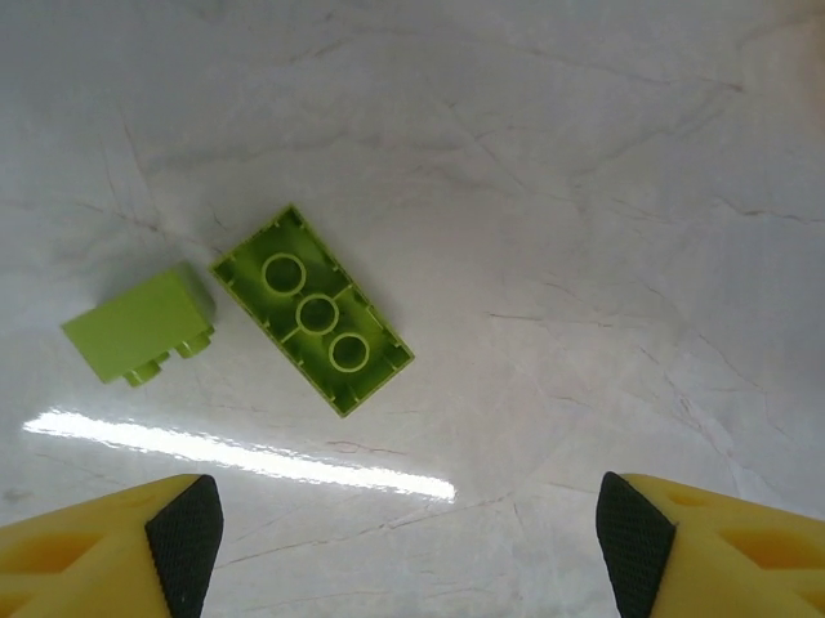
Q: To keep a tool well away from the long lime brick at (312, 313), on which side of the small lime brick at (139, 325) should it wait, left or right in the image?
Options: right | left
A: left
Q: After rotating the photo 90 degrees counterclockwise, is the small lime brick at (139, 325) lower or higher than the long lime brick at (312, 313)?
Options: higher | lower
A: lower
